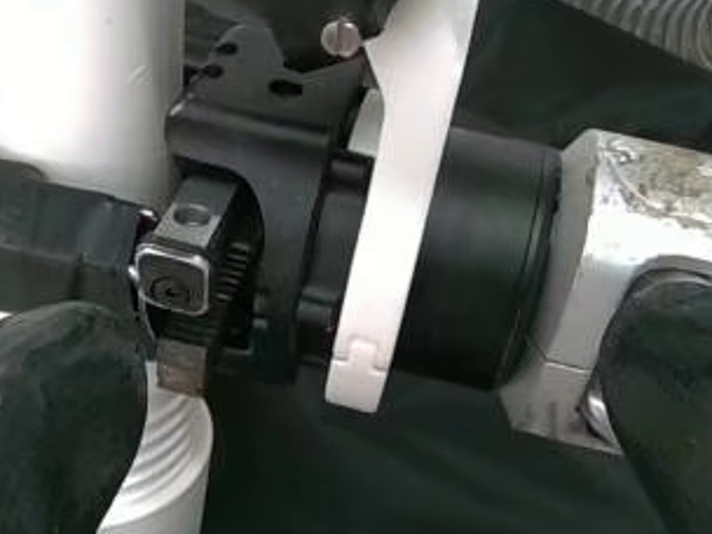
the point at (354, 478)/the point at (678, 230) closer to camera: the point at (678, 230)
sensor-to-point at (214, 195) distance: 0.158 metres
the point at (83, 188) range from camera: 0.165 metres
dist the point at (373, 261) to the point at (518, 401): 0.038 metres
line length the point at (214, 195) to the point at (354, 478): 0.160 metres
